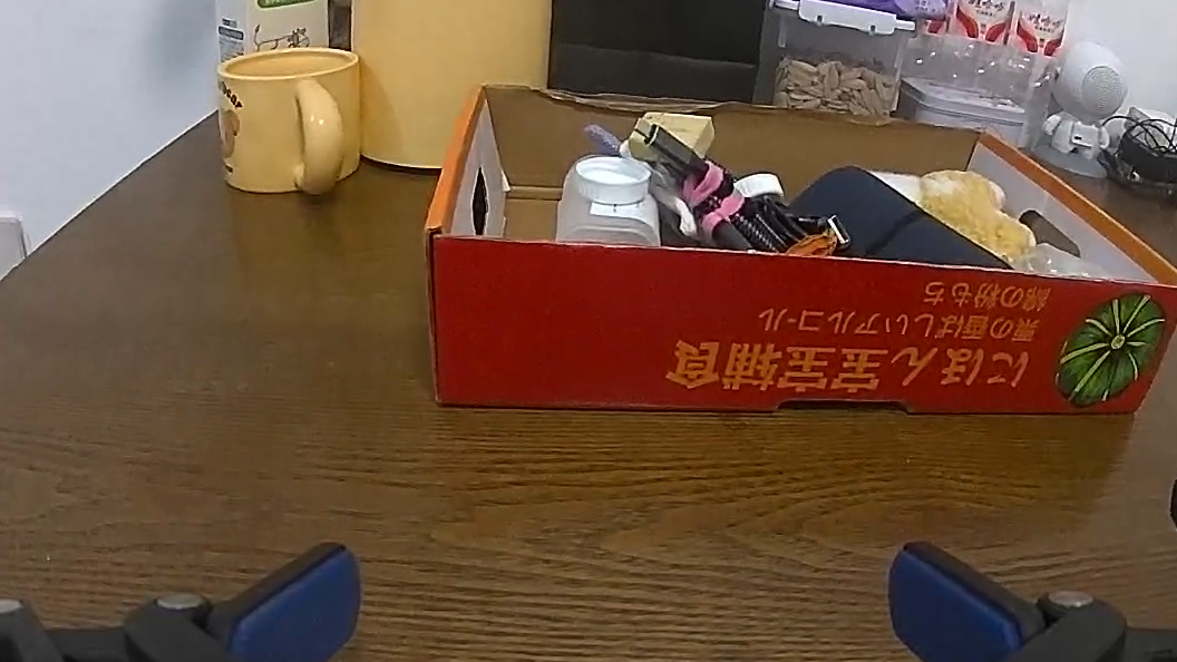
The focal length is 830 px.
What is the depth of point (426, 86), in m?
0.506
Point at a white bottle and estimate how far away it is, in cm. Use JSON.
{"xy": [608, 203], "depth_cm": 32.3}
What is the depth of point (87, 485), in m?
0.248
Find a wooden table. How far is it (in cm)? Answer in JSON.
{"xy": [186, 403], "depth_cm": 29.6}
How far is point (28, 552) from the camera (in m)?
0.216
